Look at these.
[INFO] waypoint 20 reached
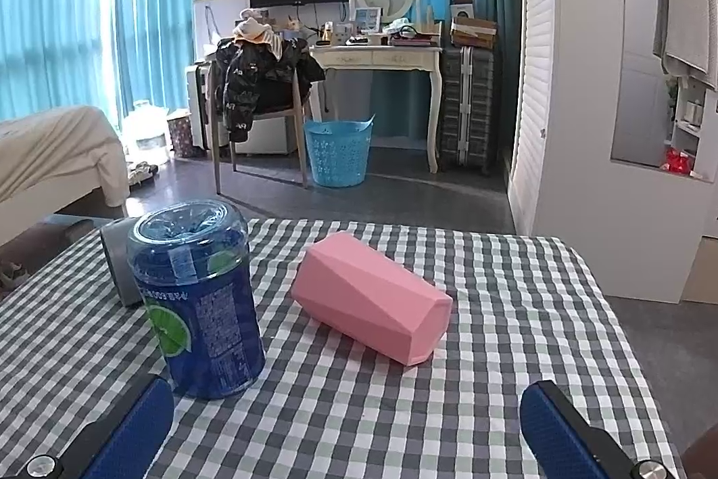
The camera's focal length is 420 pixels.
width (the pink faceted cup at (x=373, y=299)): 2 in
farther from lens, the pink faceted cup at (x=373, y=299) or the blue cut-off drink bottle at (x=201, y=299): the pink faceted cup
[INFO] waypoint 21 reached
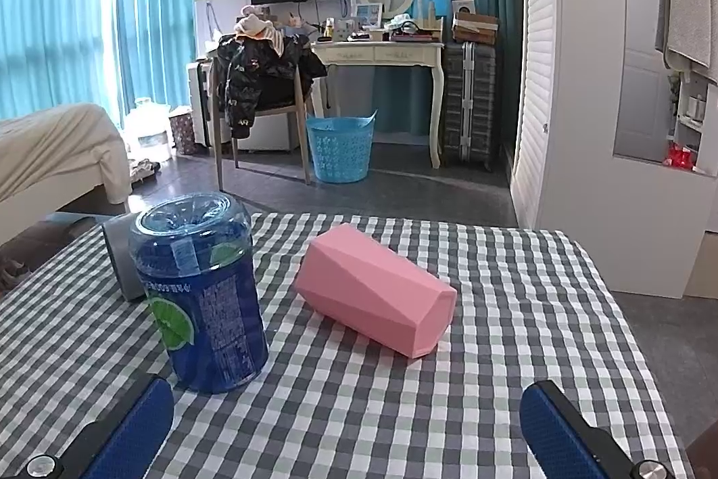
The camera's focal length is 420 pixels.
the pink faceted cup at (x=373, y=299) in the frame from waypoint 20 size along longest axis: 4 in
